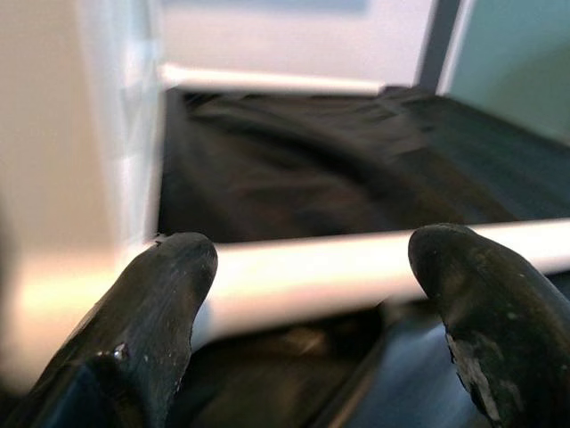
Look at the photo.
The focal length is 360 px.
**Depth-wise, how much farther is the surface at (502,55) than the surface at (483,347)? Measure in centimetres. Reply in plain English.**
Around 76.8 cm deeper.

**Depth-wise, how much farther is the surface at (504,89) than the surface at (530,358)? Measure in centimetres. Reply in plain English.**
Around 80.3 cm deeper.

**Depth-wise, how much farther is the surface at (457,54) than the surface at (173,353)? Measure in centimetres. Reply in plain English.**
Around 71.7 cm deeper.

